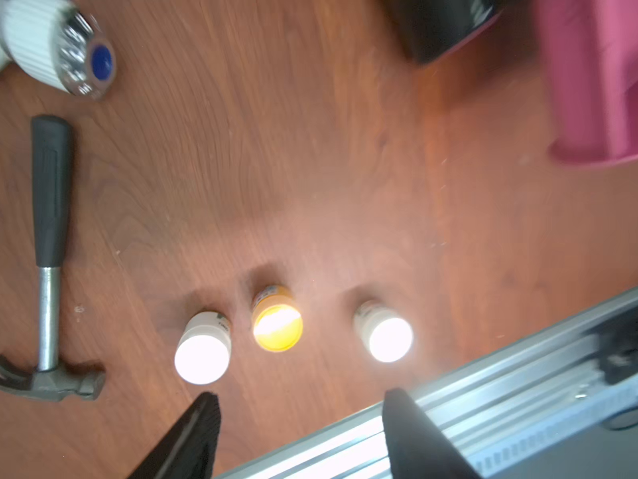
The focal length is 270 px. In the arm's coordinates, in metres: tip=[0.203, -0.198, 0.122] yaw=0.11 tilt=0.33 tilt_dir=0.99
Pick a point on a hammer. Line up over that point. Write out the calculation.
Hammer: pixel (50, 383)
Spot straight below the gripper: (276, 296)
Gap right in the image ≈ -0.147 m
Gap up in the image ≈ -0.049 m
Image right, in the arm's axes = (cos(yaw), sin(yaw)) = (cos(0.11), sin(0.11)) = (0.994, 0.110)
Image up, in the arm's axes = (-sin(yaw), cos(yaw)) = (-0.110, 0.994)
Move = gap right × image right + gap up × image up = -0.147 × (0.994, 0.110) + (-0.049) × (-0.110, 0.994) = (-0.141, -0.065) m
Target = tip + move = (0.203, -0.198) + (-0.141, -0.065) = (0.062, -0.263) m
Distance to move = √((-0.141)² + (-0.065)²) = 0.155 m
Lined up to begin with (within 0.02 m)? 0.155 ≥ 0.02, so no
